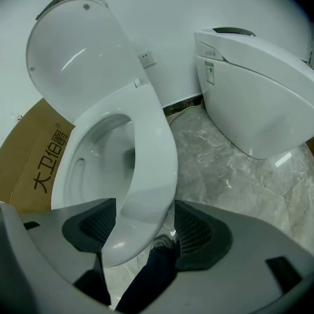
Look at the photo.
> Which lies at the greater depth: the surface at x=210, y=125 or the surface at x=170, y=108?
surface at x=170, y=108
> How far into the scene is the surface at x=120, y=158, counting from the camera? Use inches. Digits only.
15.8
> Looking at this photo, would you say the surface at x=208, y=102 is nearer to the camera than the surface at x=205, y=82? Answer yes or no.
no
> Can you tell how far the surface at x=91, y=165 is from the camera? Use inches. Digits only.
12.3
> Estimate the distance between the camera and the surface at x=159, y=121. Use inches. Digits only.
6.2
